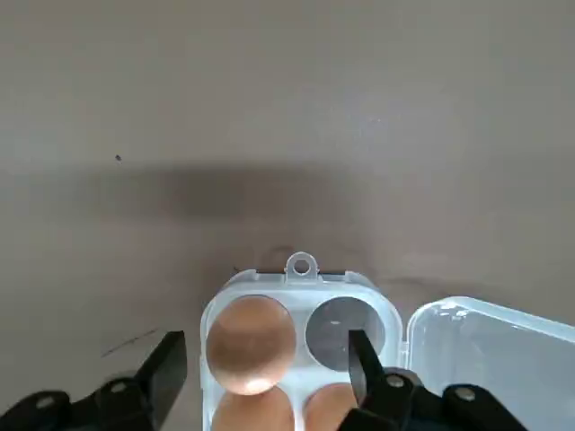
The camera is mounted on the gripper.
Question: the depth at the surface at (162, 250)? No need to be exact.
Answer: From the lens, the surface at (162, 250) is about 205 mm away.

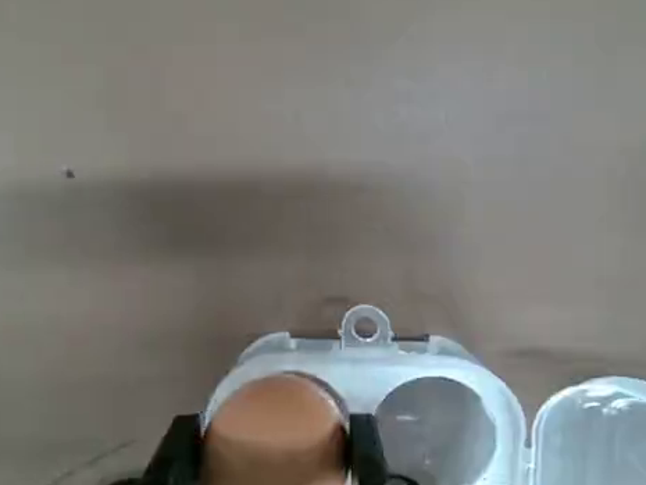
Question: the depth at the surface at (218, 122)? No need to be exact.
Answer: From the lens, the surface at (218, 122) is about 192 mm away.

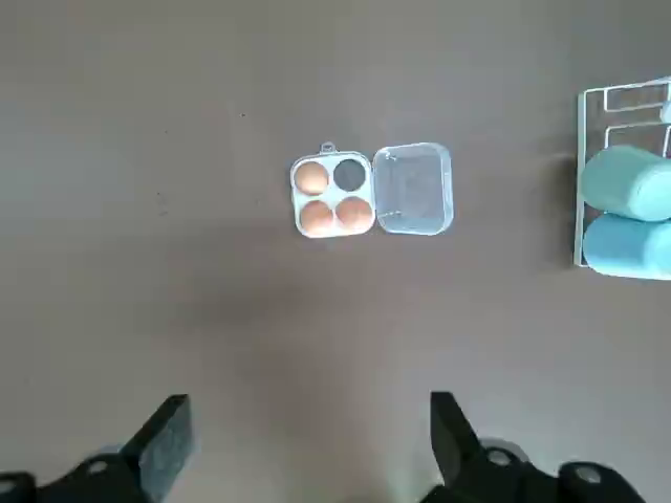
Question: the depth at the surface at (365, 249)? No need to be exact.
Answer: From the lens, the surface at (365, 249) is about 557 mm away.

